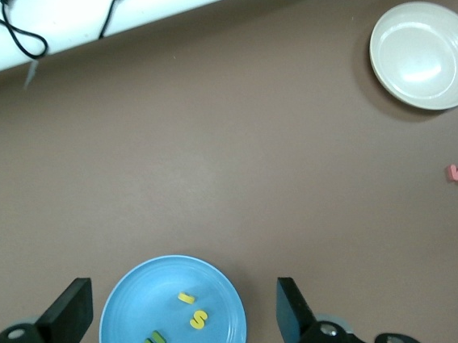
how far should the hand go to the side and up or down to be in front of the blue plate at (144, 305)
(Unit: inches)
Just 3.0in to the left and 6.3in down.
